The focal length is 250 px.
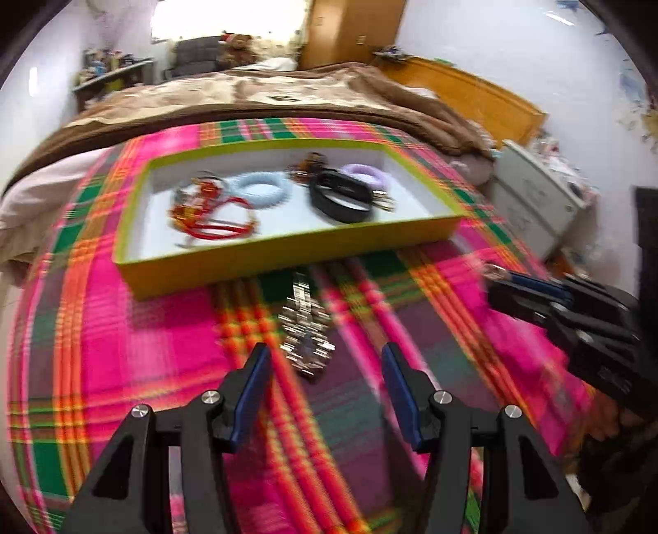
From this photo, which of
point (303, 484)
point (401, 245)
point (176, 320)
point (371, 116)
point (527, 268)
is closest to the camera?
point (303, 484)

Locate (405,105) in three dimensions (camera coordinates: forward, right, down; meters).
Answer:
(0.955, 0.386, -0.854)

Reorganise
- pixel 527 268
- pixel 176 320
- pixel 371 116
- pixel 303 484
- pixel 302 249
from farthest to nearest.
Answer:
1. pixel 371 116
2. pixel 527 268
3. pixel 302 249
4. pixel 176 320
5. pixel 303 484

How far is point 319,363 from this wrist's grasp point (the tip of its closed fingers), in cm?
1.0

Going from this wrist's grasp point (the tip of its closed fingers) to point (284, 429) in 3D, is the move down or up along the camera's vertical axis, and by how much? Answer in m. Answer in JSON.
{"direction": "down", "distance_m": 0.037}

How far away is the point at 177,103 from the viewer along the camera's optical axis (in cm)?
60.4

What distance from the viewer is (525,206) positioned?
27.72 inches

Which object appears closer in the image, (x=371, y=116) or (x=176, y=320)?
(x=176, y=320)

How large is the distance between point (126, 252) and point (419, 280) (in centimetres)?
21.0

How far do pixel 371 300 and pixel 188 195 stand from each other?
7.08 inches

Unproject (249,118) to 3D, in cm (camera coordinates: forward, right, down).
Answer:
(45.6, -16.8, -36.6)

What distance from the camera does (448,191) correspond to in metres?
0.31

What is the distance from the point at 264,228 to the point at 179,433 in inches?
6.10

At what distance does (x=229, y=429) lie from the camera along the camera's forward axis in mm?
66

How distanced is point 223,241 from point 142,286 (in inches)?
2.68

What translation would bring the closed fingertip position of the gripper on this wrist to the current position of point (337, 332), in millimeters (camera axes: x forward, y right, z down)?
(17, 8, -5)

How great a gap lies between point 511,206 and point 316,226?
3.165ft

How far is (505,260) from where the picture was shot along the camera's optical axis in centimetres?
23.7

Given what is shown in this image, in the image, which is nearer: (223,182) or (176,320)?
(176,320)

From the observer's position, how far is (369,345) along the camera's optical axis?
14.6 centimetres

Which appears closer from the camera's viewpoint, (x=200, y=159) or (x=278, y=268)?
(x=278, y=268)

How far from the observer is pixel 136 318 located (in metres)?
0.12

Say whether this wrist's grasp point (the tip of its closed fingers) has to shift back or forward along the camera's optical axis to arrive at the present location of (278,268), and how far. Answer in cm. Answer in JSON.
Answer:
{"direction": "forward", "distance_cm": 3.6}

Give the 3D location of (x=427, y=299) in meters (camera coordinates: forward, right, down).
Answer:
(0.177, 0.076, 0.012)

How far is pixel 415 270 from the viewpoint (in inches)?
7.64

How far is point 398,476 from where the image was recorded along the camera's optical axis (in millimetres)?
97

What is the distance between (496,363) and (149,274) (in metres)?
0.24
